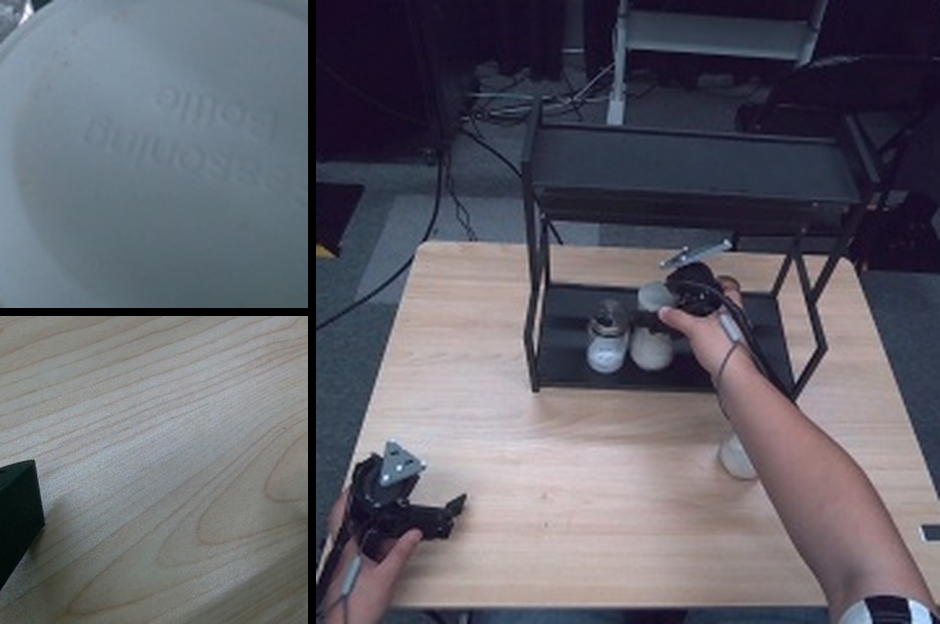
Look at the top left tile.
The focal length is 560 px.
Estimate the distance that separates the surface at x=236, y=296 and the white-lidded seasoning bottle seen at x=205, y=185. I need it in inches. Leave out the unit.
0.5
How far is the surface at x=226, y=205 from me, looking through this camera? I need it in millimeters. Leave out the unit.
70
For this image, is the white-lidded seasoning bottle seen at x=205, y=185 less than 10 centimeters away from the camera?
Yep
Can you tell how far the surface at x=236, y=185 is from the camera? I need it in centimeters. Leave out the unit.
7.1
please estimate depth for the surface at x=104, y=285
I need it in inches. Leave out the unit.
2.5
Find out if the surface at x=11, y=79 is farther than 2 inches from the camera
Yep
